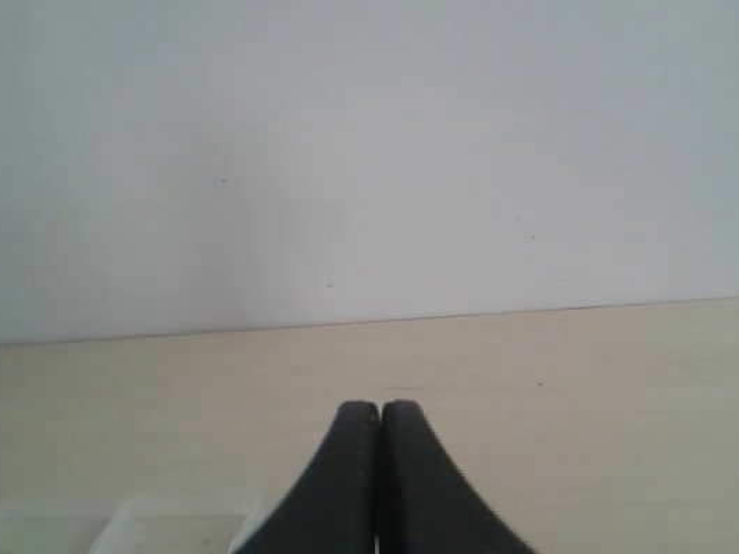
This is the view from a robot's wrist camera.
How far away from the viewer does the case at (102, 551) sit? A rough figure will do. Looking through the camera, the case at (102, 551) is about 17 inches away.
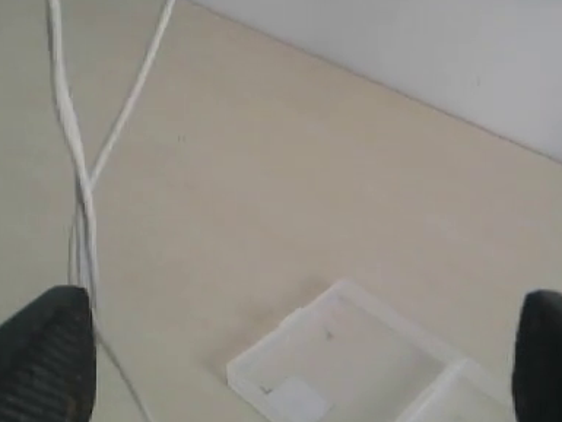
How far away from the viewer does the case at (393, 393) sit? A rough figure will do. Looking through the camera, the case at (393, 393) is about 17 inches away.
